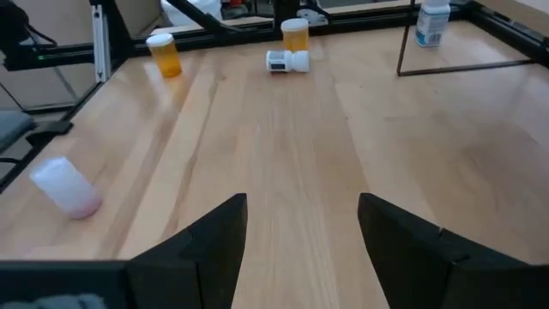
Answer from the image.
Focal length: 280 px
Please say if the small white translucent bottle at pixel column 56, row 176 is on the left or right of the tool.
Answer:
left
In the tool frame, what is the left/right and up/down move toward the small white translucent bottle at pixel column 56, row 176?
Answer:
21.2cm left and 5.0cm down
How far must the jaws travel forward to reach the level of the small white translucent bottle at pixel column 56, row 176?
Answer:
13.4cm
